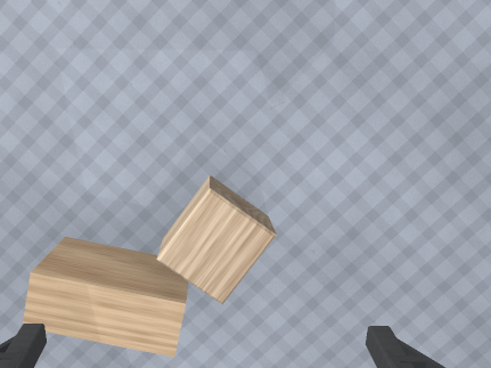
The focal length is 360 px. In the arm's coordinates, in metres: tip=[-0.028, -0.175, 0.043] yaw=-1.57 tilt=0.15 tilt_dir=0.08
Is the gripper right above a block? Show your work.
Block: at (217, 239)
Where the gripper would land: (207, 247)
Gap right in the image: about 0.005 m
Gap up in the image: about 0.004 m
Image right, in the arm's axes = (cos(yaw), sin(yaw)) = (cos(-1.57), sin(-1.57)) = (0.001, -1.000)
Image up, in the arm's axes = (-sin(yaw), cos(yaw)) = (1.000, 0.001)
Move = gap right * image right + gap up * image up = 0.005 * (0.001, -1.000) + 0.004 * (1.000, 0.001) = (0.004, -0.005) m
Goal = tip + move = (-0.028, -0.175) + (0.004, -0.005) = (-0.024, -0.180) m
Distance to move = sqrt(0.004^2 + (-0.005)^2) = 0.006 m
Lined up (within 0.02 m)? 0.006 < 0.02, so yes
